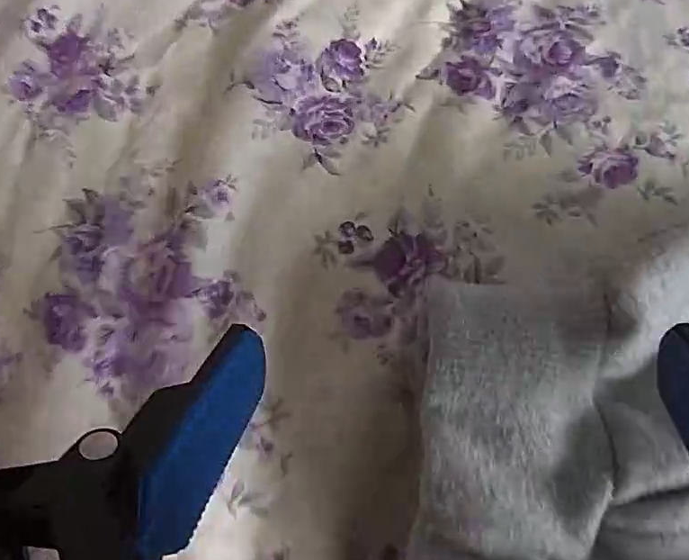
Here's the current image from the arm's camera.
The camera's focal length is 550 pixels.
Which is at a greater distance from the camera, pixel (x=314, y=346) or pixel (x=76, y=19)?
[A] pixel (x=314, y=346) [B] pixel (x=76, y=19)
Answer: [B] pixel (x=76, y=19)
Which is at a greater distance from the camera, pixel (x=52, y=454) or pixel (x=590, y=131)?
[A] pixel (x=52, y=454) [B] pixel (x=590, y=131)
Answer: [B] pixel (x=590, y=131)
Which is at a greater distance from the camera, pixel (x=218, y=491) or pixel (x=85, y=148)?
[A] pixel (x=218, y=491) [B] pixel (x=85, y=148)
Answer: [B] pixel (x=85, y=148)
